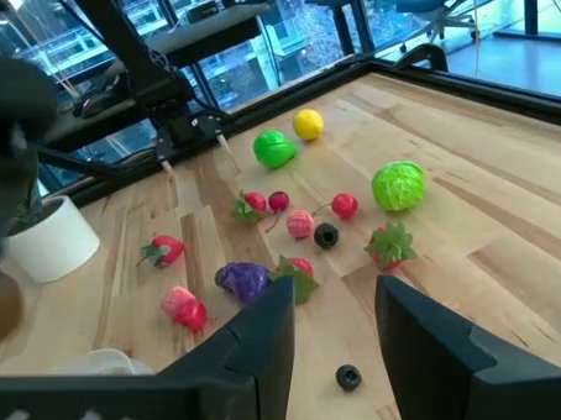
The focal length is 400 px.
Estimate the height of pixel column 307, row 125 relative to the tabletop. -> 2.5 cm
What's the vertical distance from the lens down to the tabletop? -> 22.6 cm
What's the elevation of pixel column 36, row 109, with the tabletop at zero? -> 21.0 cm
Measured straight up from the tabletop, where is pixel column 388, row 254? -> 1.9 cm
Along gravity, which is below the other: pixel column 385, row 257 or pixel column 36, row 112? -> pixel column 385, row 257
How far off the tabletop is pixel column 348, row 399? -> 0.0 cm
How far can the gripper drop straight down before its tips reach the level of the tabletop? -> 14.9 cm
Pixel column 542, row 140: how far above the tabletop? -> 0.0 cm
